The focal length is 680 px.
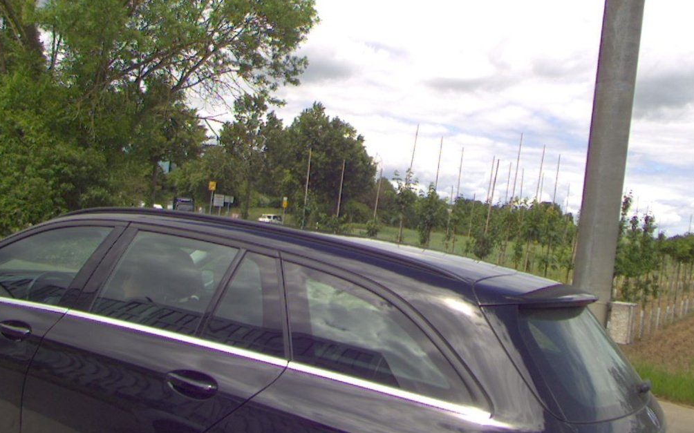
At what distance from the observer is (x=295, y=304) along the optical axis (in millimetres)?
3648

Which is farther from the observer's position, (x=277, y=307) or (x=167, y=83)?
(x=167, y=83)

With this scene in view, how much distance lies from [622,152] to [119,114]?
1805cm

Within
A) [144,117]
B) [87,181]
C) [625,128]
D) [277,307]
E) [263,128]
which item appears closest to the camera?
[277,307]

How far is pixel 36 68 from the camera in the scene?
65.0 ft

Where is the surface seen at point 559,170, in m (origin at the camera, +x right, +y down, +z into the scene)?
(6.07, -1.27, 19.40)

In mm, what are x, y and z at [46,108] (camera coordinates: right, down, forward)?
(-8138, -2820, 18691)

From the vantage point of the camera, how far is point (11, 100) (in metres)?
19.5

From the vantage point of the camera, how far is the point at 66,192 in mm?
18005

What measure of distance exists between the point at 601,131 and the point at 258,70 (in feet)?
81.8

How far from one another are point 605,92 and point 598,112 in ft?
0.52

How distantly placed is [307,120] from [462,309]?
5872 cm

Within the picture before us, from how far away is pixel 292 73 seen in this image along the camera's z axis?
2715 cm

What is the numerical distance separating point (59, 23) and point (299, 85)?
12373mm

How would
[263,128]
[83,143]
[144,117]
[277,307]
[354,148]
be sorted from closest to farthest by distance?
[277,307] < [83,143] < [144,117] < [263,128] < [354,148]

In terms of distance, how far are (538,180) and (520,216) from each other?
63.2 inches

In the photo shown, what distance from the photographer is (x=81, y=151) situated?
18226mm

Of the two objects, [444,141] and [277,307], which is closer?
[277,307]

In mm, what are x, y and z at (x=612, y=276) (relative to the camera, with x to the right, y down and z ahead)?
(2056, 448, 5241)

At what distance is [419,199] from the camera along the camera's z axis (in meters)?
18.6

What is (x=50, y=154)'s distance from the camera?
702 inches

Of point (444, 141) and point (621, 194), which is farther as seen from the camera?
point (444, 141)

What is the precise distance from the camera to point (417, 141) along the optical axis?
17.5 metres
